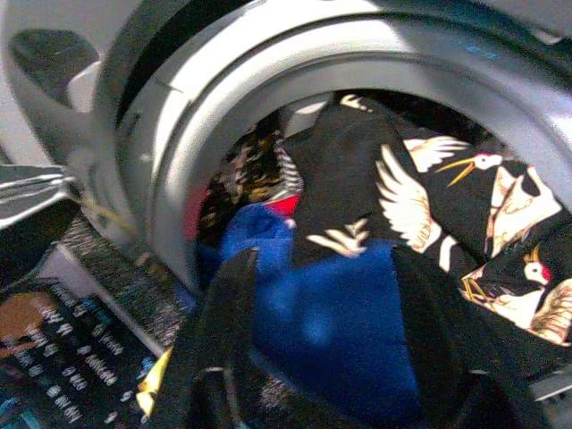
Operator: Can the camera see the black crane-print garment right now?
Robot: Yes.
